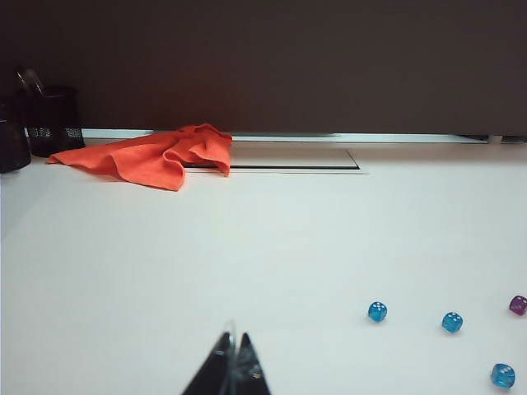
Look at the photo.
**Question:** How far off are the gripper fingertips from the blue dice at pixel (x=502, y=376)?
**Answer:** About 10.1 inches.

